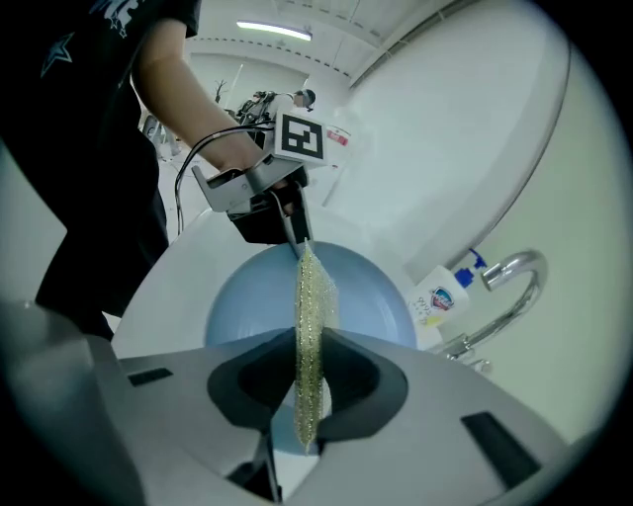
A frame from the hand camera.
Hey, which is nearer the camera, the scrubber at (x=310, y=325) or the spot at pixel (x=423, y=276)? the scrubber at (x=310, y=325)
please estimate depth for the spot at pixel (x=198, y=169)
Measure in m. 0.120 meters
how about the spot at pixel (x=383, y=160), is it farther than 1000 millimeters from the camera no
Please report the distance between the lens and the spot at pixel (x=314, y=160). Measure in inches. 5.9 inches
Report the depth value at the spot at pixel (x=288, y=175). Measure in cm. 16.0 centimeters
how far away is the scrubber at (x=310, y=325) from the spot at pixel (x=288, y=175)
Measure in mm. 156 millimeters
